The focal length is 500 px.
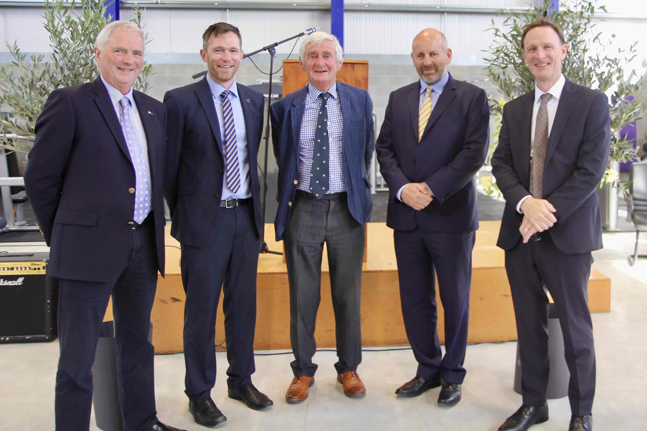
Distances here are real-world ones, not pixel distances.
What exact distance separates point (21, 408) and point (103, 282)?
121 cm

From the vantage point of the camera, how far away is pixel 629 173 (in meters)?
5.15

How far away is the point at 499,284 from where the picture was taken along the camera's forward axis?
3.20 meters

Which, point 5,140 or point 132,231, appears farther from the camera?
point 5,140

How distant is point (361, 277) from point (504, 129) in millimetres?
1068

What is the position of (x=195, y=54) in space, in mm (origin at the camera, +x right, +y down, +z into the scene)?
(-2060, -2584, 8062)

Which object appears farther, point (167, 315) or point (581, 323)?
point (167, 315)

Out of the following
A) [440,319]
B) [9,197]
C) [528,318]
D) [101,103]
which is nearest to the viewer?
[101,103]

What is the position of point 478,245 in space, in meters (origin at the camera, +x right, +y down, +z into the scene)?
(1.18, 0.23, 3.84)

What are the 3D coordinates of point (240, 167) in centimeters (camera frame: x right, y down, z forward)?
(-38, -22, 232)

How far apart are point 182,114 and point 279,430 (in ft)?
4.92

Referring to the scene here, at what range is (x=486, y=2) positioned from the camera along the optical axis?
7945mm

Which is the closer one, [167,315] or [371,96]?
[167,315]

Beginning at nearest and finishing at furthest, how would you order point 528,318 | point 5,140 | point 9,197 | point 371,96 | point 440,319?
point 528,318
point 5,140
point 440,319
point 9,197
point 371,96

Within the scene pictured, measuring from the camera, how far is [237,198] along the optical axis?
92.4 inches

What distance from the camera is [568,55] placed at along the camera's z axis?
9.98ft

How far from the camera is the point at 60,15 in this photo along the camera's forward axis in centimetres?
277

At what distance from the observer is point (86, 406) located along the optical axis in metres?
1.85

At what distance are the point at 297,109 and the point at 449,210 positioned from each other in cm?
88

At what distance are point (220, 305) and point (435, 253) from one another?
1.46m

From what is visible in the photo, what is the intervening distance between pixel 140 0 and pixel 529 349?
24.7ft

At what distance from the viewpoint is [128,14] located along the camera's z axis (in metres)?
7.78

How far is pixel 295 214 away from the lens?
251 cm
